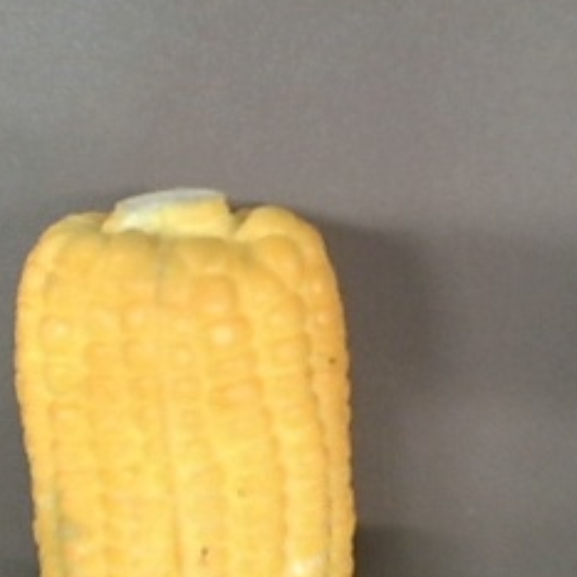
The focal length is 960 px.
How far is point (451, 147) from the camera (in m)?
0.166
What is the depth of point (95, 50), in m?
0.167
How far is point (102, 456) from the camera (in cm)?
13.1
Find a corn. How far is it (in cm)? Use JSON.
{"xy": [182, 360], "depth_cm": 12.8}
